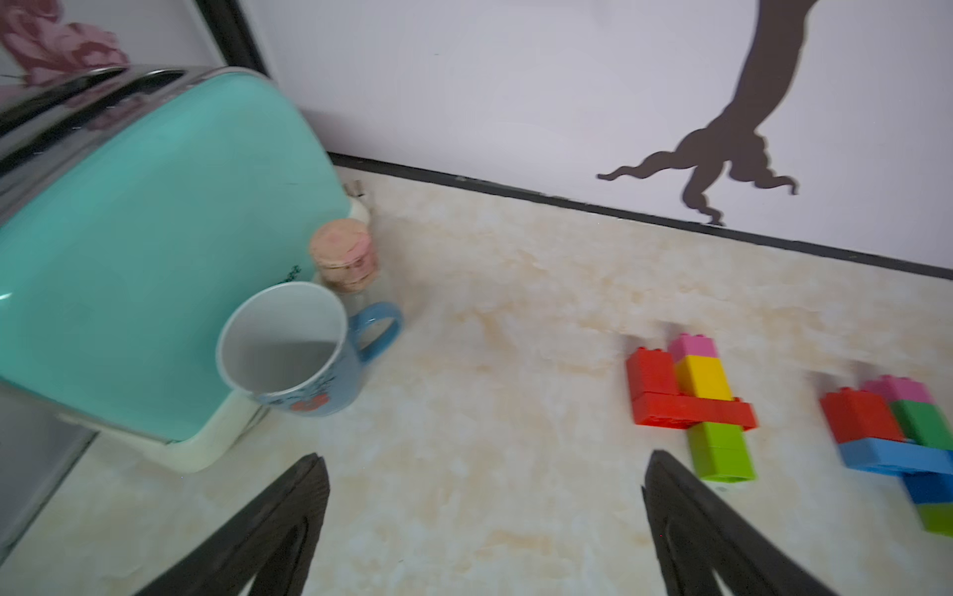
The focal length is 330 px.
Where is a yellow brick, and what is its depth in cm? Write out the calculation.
Position in the image: (700, 373)
Opposite edges: (702, 397), (706, 356)
Size in the image = √((706 - 702)² + (397 - 356)²) = 41 px
Physical size ≈ 3.8 cm
Distance from the camera = focal length · physical size / size in the image = 330 · 3.8 / 41 = 30.6 cm
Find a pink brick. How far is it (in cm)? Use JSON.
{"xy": [690, 344], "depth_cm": 32.8}
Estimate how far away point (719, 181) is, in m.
0.443
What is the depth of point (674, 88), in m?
0.374
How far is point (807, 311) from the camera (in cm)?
39.2
